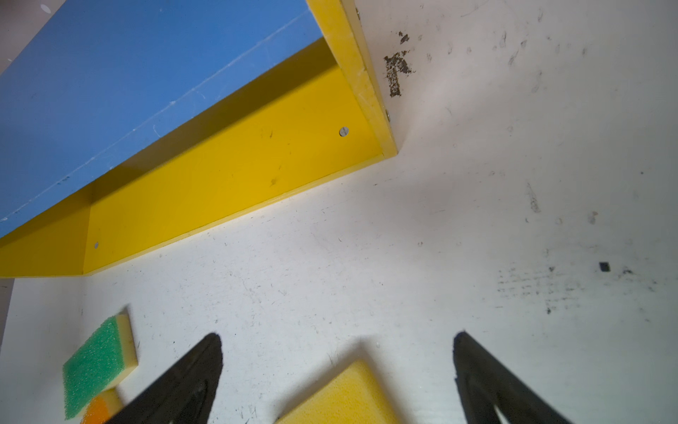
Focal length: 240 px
Input: If I want a cropped picture showing the yellow sponge at (351, 399) without the green-topped sponge at (102, 363), should I cut from the right or left side?
Output: Left.
Input: A robot must reject the incorrect claim about distance to the camera. Which does it reject: the yellow sponge at (351, 399) is nearer or the green-topped sponge at (102, 363) is nearer?
Output: The green-topped sponge is nearer.
Input: Reading the picture like a line of English text, which of the yellow sponge at (351, 399) or the green-topped sponge at (102, 363) would you reach last?
Output: The yellow sponge.
